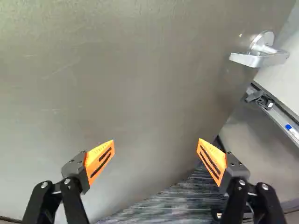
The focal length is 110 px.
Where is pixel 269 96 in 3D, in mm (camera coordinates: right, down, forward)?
(701, -124, 661)

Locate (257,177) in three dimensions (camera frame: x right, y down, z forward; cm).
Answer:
(79.2, 46.7, 83.3)

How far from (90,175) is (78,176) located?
1.8 cm

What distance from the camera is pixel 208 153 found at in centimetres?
14.8

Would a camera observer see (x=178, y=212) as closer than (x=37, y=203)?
No

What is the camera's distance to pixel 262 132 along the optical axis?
83.9cm

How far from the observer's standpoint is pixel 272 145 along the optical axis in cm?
75.4

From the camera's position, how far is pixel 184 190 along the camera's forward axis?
3.005ft

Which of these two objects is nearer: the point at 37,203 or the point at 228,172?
the point at 37,203

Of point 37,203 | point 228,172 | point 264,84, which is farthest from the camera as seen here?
point 264,84

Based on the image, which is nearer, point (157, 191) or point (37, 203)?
point (37, 203)

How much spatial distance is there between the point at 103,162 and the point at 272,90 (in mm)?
944

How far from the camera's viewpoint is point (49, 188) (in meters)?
0.097

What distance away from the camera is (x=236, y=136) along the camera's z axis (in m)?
1.088

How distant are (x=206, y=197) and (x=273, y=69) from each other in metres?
1.004

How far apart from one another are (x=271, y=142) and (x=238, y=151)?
0.308 meters

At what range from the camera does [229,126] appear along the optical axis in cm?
120.3

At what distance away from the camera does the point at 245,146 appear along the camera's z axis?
0.974 meters

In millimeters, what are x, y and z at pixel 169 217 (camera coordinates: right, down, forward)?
(115, 726, 790)

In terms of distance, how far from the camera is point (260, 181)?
80.7cm

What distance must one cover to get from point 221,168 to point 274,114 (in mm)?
780

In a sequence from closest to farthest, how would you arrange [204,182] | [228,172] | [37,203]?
1. [37,203]
2. [228,172]
3. [204,182]

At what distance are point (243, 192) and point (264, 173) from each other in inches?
41.79
